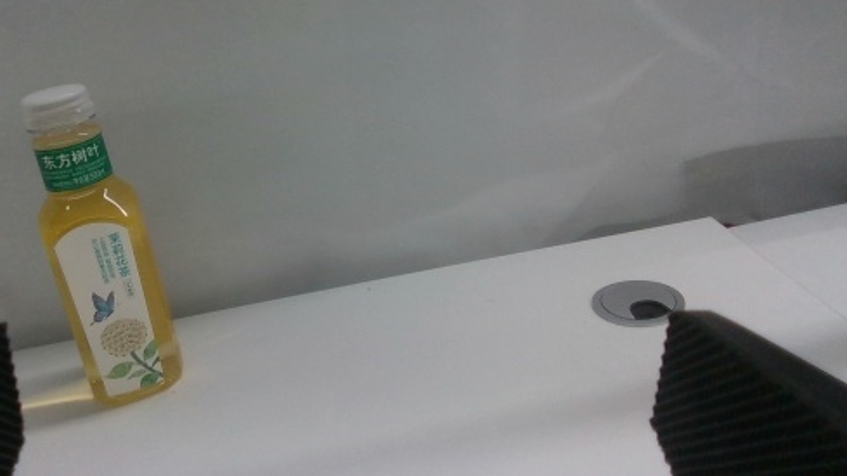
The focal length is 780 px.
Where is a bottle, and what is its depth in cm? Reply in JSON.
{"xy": [92, 218], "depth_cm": 48.4}
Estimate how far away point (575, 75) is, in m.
0.616
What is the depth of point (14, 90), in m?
0.574
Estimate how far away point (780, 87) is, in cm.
64.2
